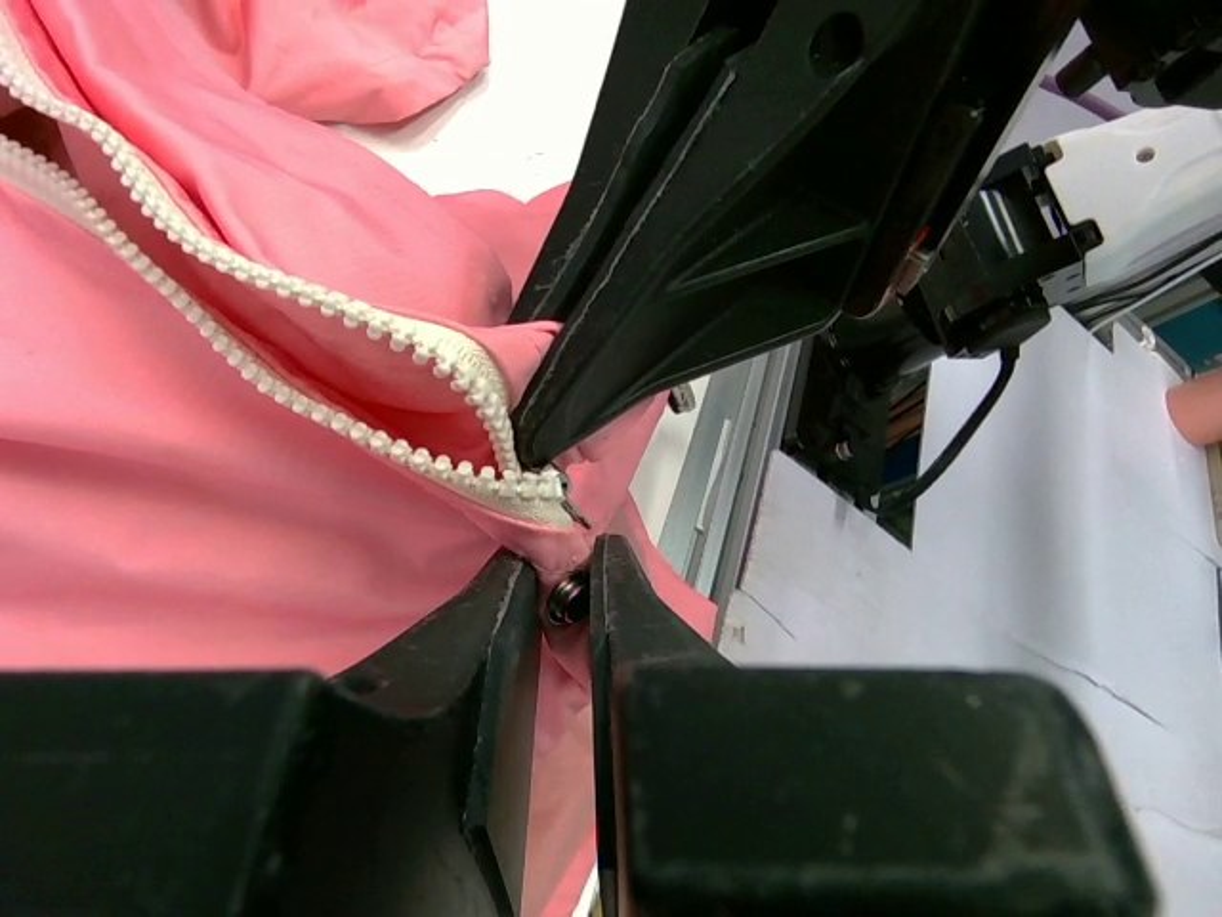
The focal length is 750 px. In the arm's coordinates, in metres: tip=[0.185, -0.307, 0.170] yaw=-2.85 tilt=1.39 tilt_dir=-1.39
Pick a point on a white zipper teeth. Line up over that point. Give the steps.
White zipper teeth: at (527, 495)
Going straight down, the gripper lands at: (367, 683)
Offset right in the image ≈ -0.017 m (as if seen from straight overhead; perspective puts the point's pixel right of the landing spot)
Offset up in the image ≈ 0.002 m
Image right, in the arm's axes = (cos(yaw), sin(yaw)) = (cos(-2.85), sin(-2.85)) = (-0.958, -0.287)
Image up, in the arm's axes = (-sin(yaw), cos(yaw)) = (0.287, -0.958)
Move = offset right × image right + offset up × image up = -0.017 × (-0.958, -0.287) + 0.002 × (0.287, -0.958) = (0.017, 0.003) m
New position = tip + move = (0.185, -0.307) + (0.017, 0.003) = (0.202, -0.304) m
Length of the move = √(0.017² + 0.003²) = 0.017 m
Already lined up (within 0.02 m)? 0.017 < 0.02, so yes
